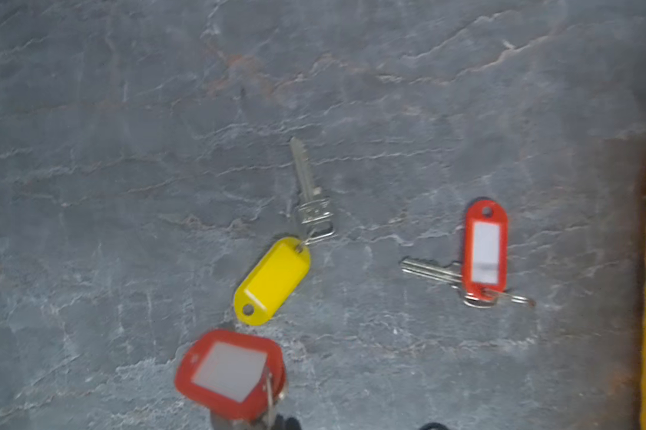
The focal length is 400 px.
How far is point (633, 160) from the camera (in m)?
0.215
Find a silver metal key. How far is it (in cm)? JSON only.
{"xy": [316, 216], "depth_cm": 20.8}
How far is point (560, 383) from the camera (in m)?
0.205
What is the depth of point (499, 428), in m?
0.203
